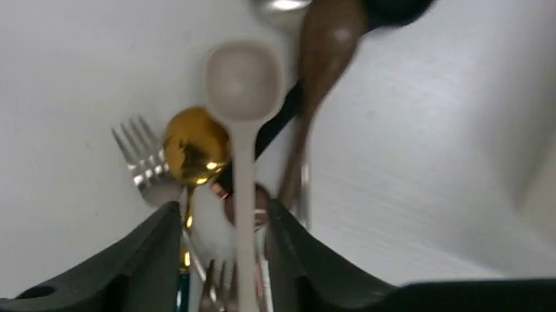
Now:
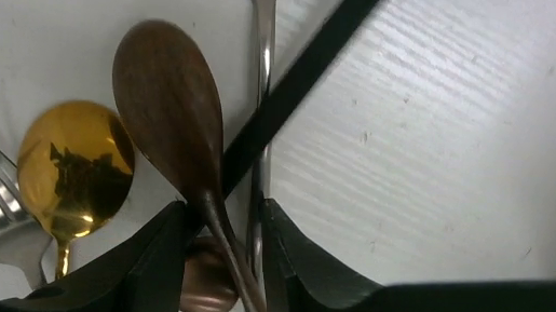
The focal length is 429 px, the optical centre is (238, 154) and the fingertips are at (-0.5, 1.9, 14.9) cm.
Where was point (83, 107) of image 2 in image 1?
[199, 111]
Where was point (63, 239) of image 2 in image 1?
[190, 185]
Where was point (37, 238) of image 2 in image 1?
[173, 188]
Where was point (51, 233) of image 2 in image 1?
[183, 183]
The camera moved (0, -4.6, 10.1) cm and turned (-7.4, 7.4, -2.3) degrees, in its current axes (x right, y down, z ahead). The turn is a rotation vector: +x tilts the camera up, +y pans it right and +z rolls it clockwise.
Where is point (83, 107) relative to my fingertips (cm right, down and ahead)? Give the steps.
Match in image 1: (199, 111)
Lens distortion: small
With the camera's turn undone = (199, 111) rotated by (7.4, -7.4, 2.3) degrees = (144, 50)
Disparity in x = 144 − 83 = 61 px
Pixels from centre = 144 − 238 = -94 px
Depth = (focal length × move right − pixels from centre × move ahead) / disparity = (429 × 0 − (-94) × 10.1) / 61 = (0 − (-949.4)) / 61 = 949.4 / 61 = 15.6 cm
Right of the camera = (x − centre x) × depth / focal length = (83 − 238) × 15.6 / 429 = -5.6 cm
Down from the camera = (y − centre y) × depth / focal length = (107 − 154) × 15.6 / 429 = -1.7 cm
Offset = (right, down, depth) − fingertips = (-5.6, -1.7, 15.6) − (-0.5, 1.9, 14.9) = (-5.1, -3.6, 0.7) cm
Would the fingertips close on that exact spot? no
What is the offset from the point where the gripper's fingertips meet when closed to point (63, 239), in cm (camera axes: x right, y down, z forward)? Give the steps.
Match in image 1: (190, 185)
Lens distortion: small
With the camera's turn undone = (190, 185) rotated by (7.4, -7.4, 2.3) degrees = (133, 126)
Disparity in y = 126 − 239 = -113 px
Pixels from centre = 126 − 154 = -28 px
Depth = (focal length × move down − pixels from centre × move ahead) / disparity = (429 × (-4.6) − (-28) × 10.1) / (-113) = (-1973.4 − (-282.8)) / (-113) = -1690.6 / (-113) = 15.0 cm
Right of the camera = (x − centre x) × depth / focal length = (63 − 238) × 15.0 / 429 = -6.1 cm
Down from the camera = (y − centre y) × depth / focal length = (239 − 154) × 15.0 / 429 = 3.0 cm
Offset = (right, down, depth) − fingertips = (-6.1, 3.0, 15.0) − (-0.5, 1.9, 14.9) = (-5.6, 1.1, 0.1) cm
Would the fingertips close on that exact spot? no
